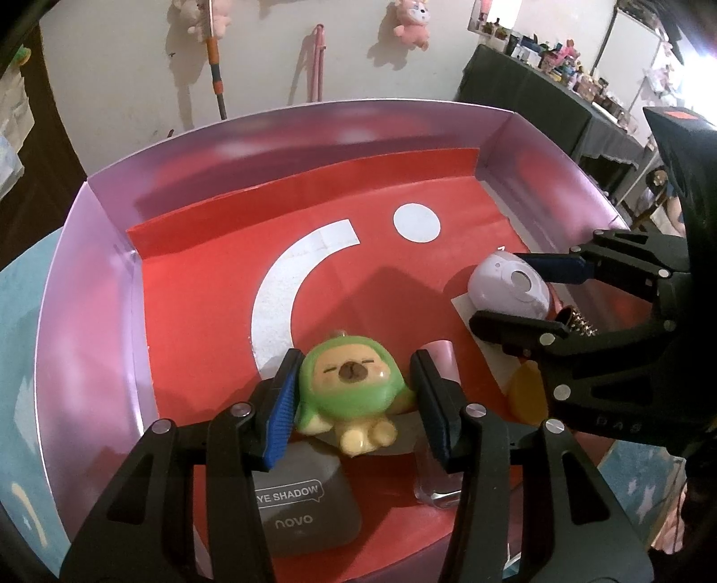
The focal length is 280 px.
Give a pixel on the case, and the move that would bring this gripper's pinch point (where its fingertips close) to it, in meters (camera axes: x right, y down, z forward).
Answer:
(511, 285), offset (0.082, -0.035, 0.000)

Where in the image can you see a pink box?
(81, 314)

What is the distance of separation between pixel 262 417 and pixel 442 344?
3.38 inches

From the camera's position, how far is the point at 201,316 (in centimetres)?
13.1

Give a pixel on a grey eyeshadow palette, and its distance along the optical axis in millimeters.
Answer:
(305, 511), 76 millimeters

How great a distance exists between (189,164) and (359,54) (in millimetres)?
1116

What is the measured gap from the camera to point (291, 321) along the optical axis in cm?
13.6

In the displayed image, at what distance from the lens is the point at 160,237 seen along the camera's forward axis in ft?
0.438

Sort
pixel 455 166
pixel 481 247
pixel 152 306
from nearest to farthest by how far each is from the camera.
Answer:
pixel 152 306 < pixel 481 247 < pixel 455 166

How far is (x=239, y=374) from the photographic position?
0.120 meters

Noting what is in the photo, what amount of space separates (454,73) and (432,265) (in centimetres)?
140.2

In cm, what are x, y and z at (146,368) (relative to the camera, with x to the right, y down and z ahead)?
(-11.1, 4.4, 11.1)

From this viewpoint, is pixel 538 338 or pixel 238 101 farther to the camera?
pixel 238 101

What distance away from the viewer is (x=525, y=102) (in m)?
0.799

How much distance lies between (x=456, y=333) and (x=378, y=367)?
0.070 metres

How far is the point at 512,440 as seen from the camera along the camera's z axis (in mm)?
60

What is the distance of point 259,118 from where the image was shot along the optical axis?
0.120 metres

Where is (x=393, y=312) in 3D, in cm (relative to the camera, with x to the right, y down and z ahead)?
(2.0, 1.4, 14.5)

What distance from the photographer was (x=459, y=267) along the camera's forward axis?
0.164m
